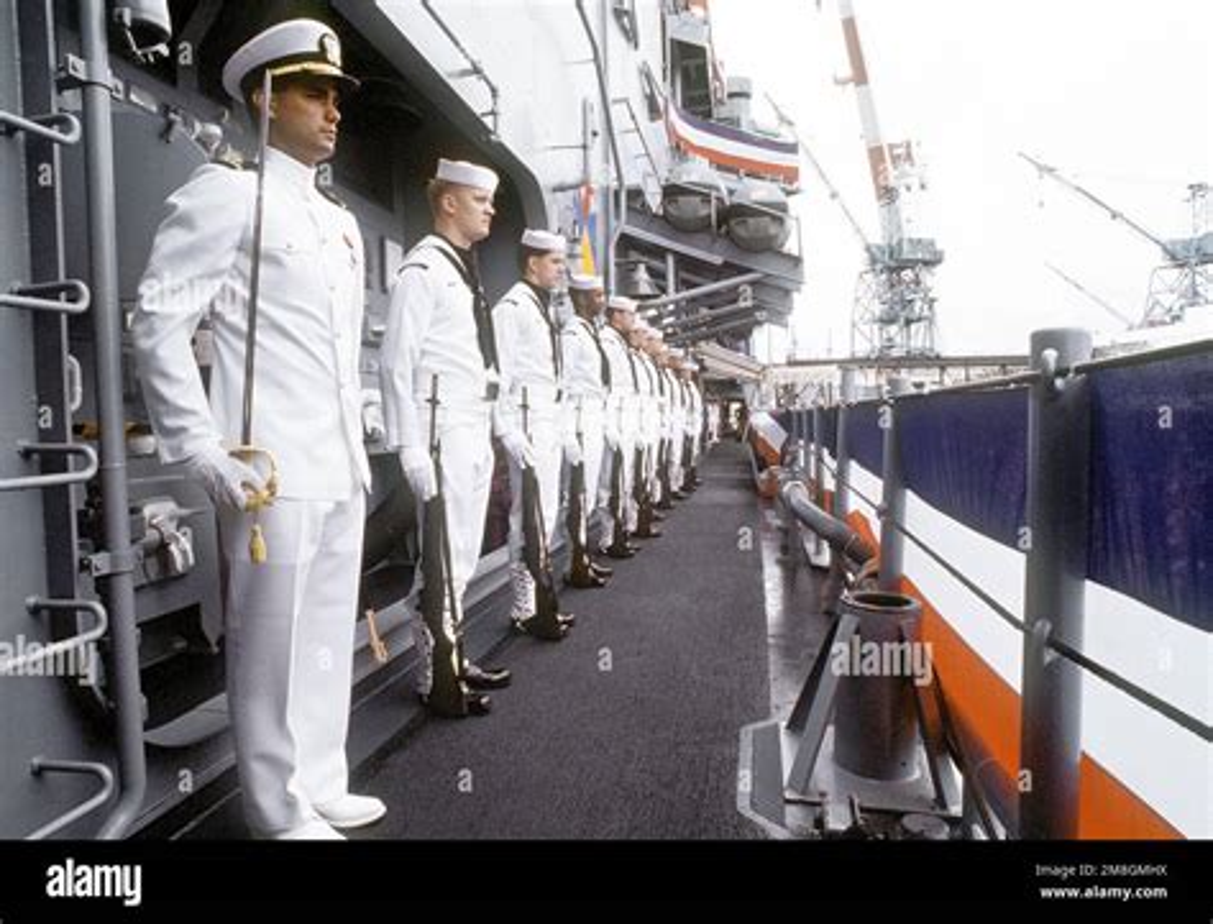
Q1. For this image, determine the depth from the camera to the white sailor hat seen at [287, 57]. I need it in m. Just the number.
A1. 2.5

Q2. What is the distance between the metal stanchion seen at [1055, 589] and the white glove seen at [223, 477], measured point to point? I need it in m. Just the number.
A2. 1.7

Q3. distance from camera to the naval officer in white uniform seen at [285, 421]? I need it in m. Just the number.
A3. 2.4

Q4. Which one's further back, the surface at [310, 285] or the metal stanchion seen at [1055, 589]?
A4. surface at [310, 285]

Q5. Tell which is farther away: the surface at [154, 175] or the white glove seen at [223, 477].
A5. surface at [154, 175]

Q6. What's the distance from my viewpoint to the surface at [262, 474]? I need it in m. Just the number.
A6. 2.3

